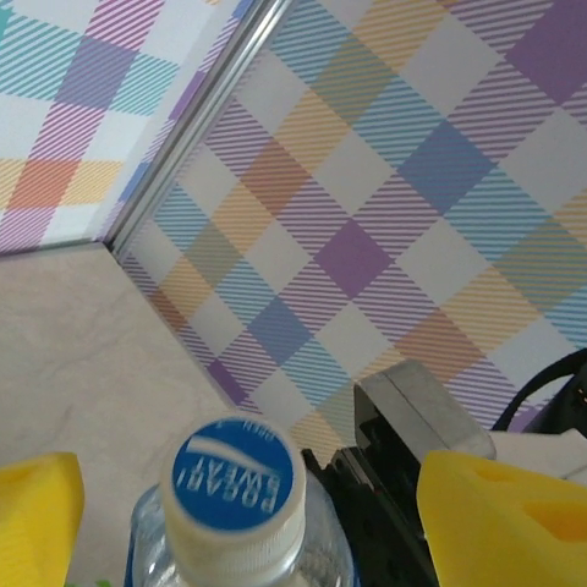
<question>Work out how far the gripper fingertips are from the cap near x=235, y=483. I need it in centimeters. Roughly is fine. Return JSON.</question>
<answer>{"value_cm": 1}</answer>
